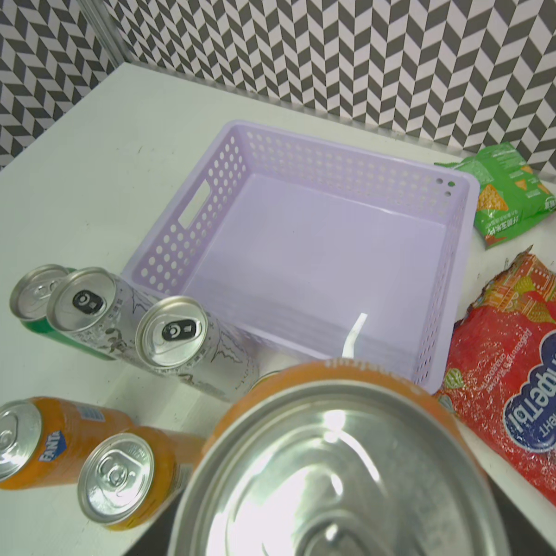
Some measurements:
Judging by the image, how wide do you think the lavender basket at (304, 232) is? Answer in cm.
34.9 cm.

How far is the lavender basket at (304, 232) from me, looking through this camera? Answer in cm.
44.1 cm.

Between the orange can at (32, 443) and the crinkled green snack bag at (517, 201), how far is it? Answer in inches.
22.0 in.

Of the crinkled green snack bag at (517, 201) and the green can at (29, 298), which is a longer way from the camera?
The crinkled green snack bag.

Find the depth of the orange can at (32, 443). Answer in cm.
23.0 cm.

